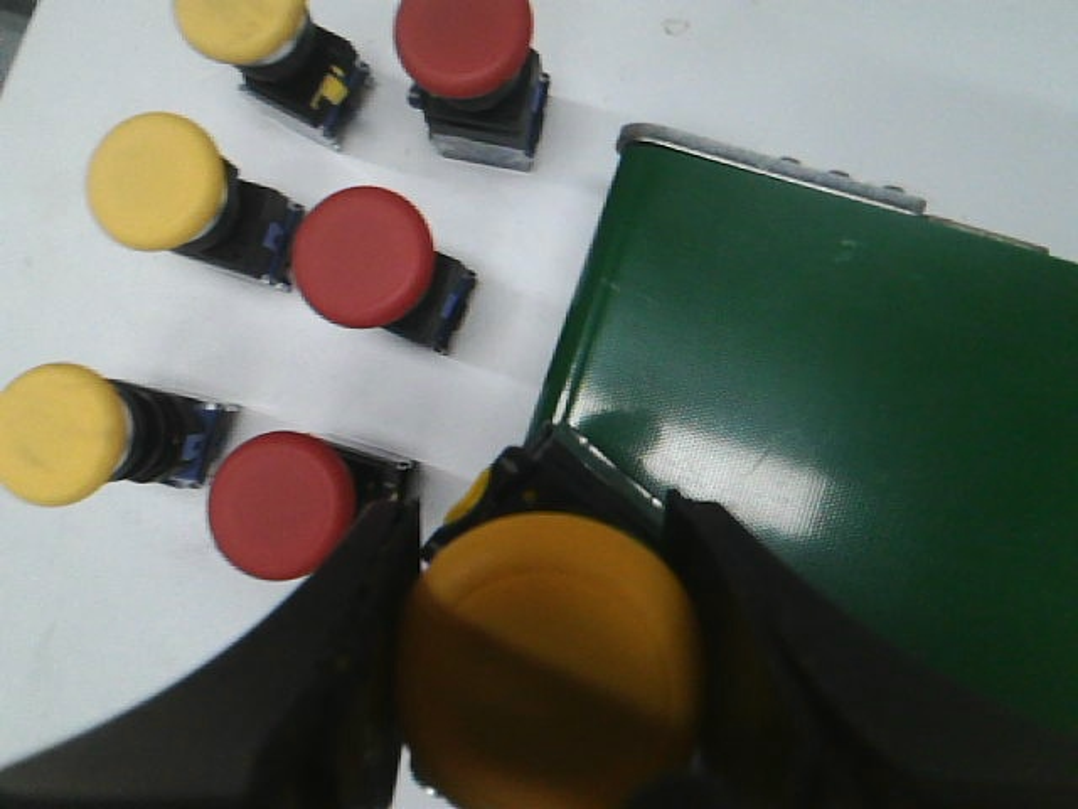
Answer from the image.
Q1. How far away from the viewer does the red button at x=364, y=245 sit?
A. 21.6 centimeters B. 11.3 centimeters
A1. A. 21.6 centimeters

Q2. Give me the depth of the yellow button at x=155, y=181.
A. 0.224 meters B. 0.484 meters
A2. A. 0.224 meters

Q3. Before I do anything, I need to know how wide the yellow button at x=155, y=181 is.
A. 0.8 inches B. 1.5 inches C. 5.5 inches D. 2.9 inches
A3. B. 1.5 inches

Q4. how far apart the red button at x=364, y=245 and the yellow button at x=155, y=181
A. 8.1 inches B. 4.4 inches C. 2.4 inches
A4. C. 2.4 inches

